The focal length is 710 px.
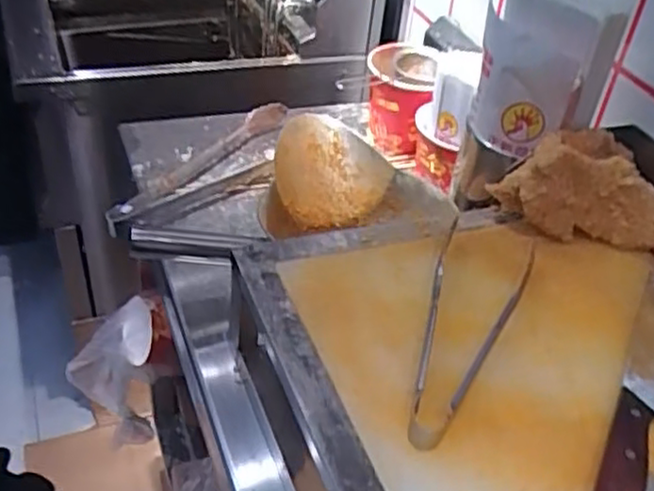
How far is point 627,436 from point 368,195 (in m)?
0.430

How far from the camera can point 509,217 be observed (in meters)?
0.681

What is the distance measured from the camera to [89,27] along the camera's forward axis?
152.5 centimetres

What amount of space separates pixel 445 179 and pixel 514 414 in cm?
43.5

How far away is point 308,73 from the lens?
49.94 inches

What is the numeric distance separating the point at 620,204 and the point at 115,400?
2.756ft

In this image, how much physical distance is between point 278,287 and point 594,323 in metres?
0.262

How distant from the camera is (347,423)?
48.1 centimetres

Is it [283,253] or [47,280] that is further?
[47,280]

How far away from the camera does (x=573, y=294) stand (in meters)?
0.600

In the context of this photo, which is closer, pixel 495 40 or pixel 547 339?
pixel 547 339

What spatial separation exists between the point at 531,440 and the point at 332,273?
8.49 inches

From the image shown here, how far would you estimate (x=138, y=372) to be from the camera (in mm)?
1090

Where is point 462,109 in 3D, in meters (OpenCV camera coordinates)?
(0.162, -0.162, 0.850)

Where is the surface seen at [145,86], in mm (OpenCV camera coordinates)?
(-329, -289, 1314)

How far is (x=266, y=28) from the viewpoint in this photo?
1.370 meters

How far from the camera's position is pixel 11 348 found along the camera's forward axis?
1.687 m

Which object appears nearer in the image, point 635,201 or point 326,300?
point 326,300

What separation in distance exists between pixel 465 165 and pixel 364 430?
0.390 metres

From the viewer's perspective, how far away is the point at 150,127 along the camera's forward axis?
3.220 feet

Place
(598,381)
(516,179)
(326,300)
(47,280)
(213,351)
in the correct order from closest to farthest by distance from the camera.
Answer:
(598,381) → (326,300) → (516,179) → (213,351) → (47,280)

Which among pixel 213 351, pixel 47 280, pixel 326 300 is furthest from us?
pixel 47 280

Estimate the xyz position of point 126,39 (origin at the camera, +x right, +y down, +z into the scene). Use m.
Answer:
(-0.431, -0.444, 1.565)
